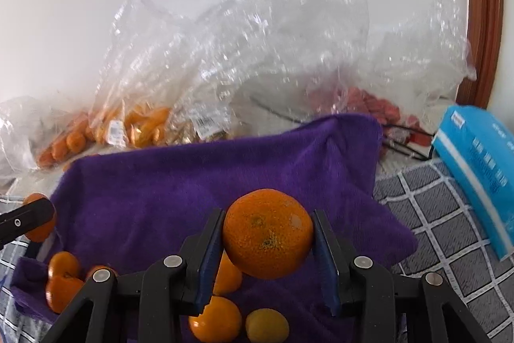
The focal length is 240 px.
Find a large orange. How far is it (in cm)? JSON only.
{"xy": [268, 231], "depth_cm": 9.4}
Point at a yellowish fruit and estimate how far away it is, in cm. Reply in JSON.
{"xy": [266, 326], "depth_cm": 11.7}
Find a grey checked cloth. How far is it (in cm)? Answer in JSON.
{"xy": [451, 240], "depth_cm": 15.3}
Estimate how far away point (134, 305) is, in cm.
6.1
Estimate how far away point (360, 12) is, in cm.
16.6
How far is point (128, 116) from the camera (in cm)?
30.6
